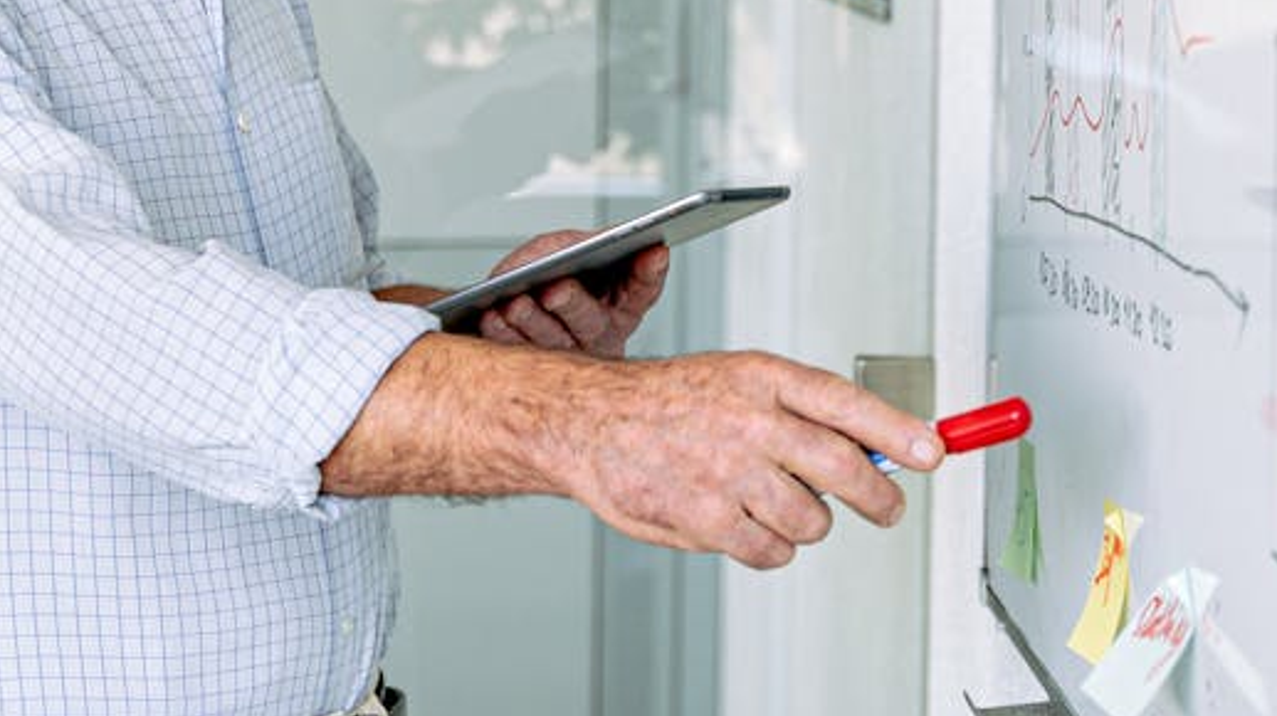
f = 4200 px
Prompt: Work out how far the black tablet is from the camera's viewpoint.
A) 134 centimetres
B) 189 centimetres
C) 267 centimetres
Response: B)

